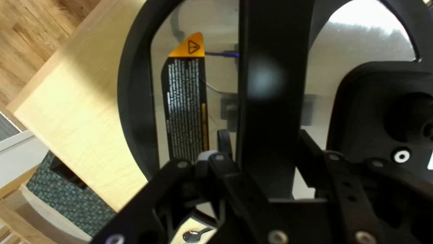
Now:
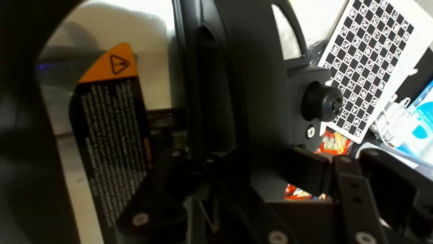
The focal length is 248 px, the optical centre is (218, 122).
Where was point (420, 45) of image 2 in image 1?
out of view
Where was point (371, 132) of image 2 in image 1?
out of view
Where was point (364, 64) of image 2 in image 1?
out of view
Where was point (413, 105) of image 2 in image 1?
out of view
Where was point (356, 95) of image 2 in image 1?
out of view
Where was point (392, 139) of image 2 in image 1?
out of view
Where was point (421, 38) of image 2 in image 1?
out of view
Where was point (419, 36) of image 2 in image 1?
out of view
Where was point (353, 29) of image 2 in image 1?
out of view
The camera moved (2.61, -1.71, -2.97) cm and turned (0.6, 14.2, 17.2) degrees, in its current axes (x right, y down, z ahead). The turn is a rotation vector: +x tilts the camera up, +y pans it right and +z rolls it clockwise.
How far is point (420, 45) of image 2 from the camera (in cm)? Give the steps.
Match in image 1: out of view, so can't triangulate
Depth by eye ≈ 57.0 cm
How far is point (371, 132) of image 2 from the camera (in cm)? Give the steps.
Match in image 1: out of view, so can't triangulate
Depth by eye ≈ 60.1 cm
